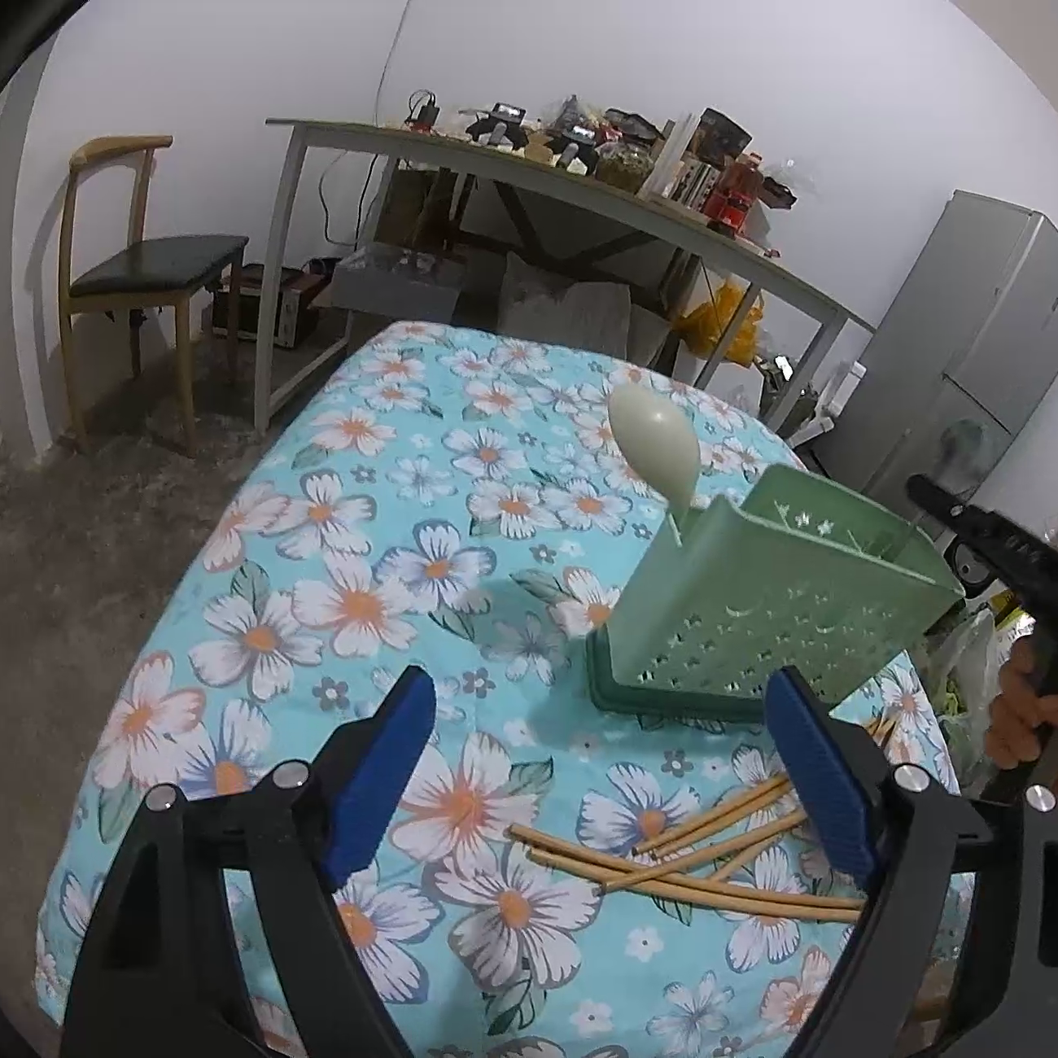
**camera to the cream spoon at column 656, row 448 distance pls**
Maybe 0.215 meters.

